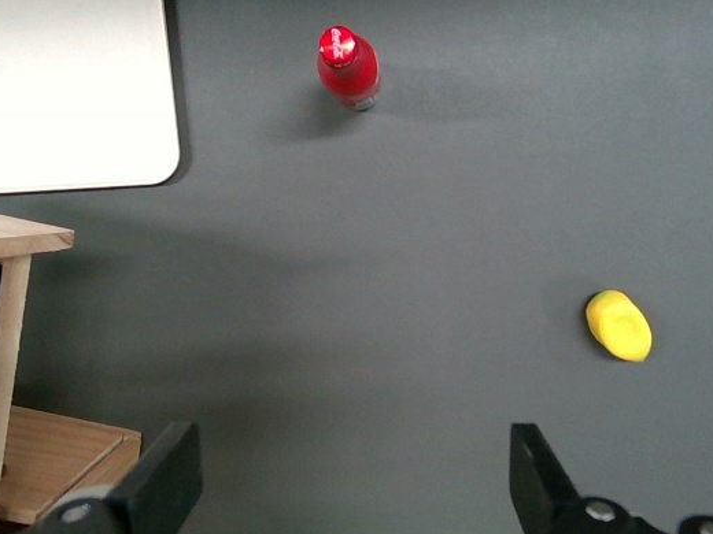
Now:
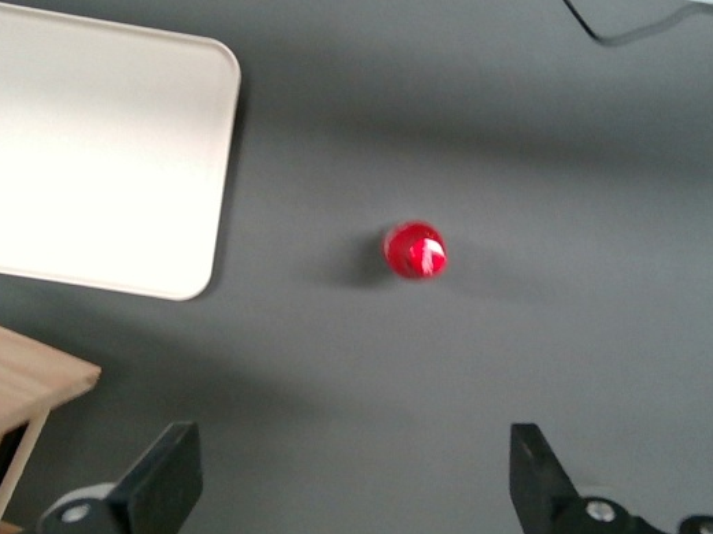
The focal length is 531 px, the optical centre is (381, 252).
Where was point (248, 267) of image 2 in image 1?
[214, 139]
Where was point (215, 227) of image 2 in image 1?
[174, 107]
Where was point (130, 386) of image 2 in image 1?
[136, 275]
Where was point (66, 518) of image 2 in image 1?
on the gripper
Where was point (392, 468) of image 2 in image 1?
[395, 307]
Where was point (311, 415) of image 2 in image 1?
[306, 270]
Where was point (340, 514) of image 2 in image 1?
[355, 359]
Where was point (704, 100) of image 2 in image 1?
out of view
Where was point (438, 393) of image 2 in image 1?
[424, 225]
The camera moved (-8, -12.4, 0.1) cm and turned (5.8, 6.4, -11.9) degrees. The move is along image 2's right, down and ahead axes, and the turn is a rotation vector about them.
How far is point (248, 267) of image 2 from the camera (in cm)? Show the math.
Same point in image 1: (214, 139)
Lens distortion: small
Corrected for the turn = (214, 139) rotated by (-5.8, -6.4, 11.9) degrees = (173, 152)
Disparity in y = 152 - 267 = -115 px
Pixels from centre = 152 - 252 = -100 px
Depth = (focal length * move down - pixels from centre * move ahead) / disparity = (531 * (-12.4) - (-100) * 0.1) / (-115) = (-6584.4 - (-10)) / (-115) = -6574.4 / (-115) = 57.2 cm
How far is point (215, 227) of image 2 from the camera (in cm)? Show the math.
Same point in image 1: (174, 107)
Lens distortion: small
Corrected for the turn = (174, 107) rotated by (-5.8, -6.4, 11.9) degrees = (140, 111)
Disparity in y = 111 - 227 = -116 px
Pixels from centre = 111 - 252 = -141 px
Depth = (focal length * move down - pixels from centre * move ahead) / disparity = (531 * (-12.4) - (-141) * 0.1) / (-116) = (-6584.4 - (-14.1)) / (-116) = -6570.3 / (-116) = 56.6 cm
